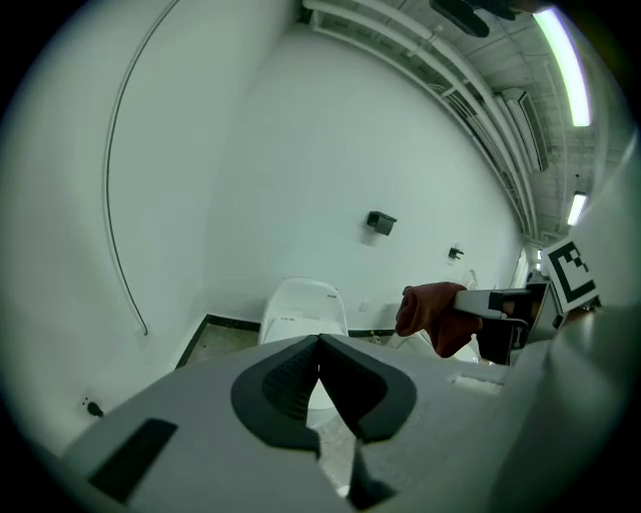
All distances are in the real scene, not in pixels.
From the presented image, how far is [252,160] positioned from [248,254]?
58.6 cm

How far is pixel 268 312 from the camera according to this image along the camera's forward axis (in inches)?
25.66

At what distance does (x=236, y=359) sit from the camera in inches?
2.60

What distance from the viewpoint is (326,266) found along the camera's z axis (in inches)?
41.95

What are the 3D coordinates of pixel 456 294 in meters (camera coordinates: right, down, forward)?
(0.178, 0.046, 0.154)

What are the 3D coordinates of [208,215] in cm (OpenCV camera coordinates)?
(-68.4, -26.4, 79.9)

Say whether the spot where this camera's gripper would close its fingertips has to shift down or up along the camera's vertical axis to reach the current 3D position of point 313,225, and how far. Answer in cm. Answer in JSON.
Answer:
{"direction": "up", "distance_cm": 26.4}

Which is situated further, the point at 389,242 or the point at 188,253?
the point at 389,242

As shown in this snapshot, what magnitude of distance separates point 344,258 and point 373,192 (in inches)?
20.09

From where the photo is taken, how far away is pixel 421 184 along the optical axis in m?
1.044

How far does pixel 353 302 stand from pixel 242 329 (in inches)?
35.75

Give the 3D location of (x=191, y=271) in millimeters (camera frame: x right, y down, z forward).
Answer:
(-743, 74, 729)

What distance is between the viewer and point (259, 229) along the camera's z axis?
90.1cm

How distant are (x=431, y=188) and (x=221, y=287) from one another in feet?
6.049

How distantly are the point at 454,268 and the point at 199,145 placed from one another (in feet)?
7.933

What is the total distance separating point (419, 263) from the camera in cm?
126.7

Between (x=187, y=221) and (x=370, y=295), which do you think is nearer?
(x=187, y=221)

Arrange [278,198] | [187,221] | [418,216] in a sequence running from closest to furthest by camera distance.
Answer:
[187,221] < [278,198] < [418,216]

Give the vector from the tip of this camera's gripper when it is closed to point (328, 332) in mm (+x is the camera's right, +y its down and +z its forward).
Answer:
(33, 293, 559)

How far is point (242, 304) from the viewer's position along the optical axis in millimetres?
1008

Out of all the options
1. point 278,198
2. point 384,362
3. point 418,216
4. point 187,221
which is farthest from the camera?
point 418,216

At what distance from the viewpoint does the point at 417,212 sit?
1.110 metres

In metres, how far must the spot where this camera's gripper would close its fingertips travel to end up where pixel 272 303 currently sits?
0.631

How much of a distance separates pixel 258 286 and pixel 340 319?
1.948 feet

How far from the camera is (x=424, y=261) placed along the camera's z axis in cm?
127.4

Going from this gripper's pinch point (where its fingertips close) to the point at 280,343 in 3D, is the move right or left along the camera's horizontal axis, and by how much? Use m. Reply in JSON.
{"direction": "left", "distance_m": 0.033}
